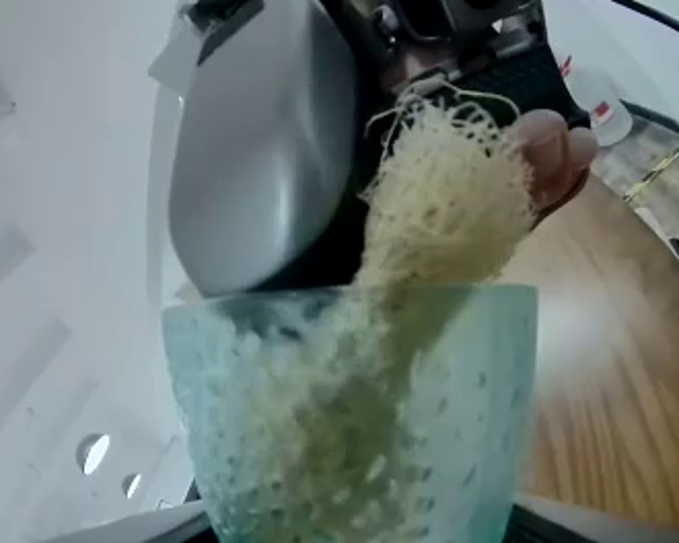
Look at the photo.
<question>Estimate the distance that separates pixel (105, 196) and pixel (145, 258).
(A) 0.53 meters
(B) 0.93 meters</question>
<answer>A</answer>
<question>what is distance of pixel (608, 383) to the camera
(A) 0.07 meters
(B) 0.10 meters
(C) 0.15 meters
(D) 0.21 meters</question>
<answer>D</answer>
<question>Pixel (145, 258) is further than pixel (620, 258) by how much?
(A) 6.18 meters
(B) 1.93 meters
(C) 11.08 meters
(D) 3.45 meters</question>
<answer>B</answer>
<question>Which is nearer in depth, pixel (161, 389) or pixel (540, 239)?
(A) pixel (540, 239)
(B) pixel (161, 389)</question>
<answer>A</answer>
